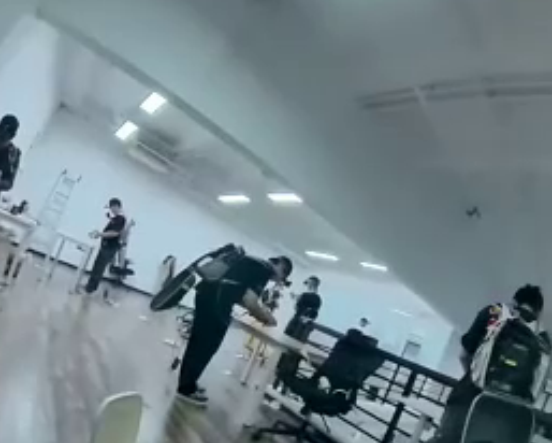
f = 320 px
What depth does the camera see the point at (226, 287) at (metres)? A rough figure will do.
2.54 m

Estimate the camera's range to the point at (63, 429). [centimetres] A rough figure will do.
135 cm

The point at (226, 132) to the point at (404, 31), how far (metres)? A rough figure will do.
1.69 m

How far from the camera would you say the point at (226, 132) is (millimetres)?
2918 mm

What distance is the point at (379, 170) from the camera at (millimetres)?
4019 mm

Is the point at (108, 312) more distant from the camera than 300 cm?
yep

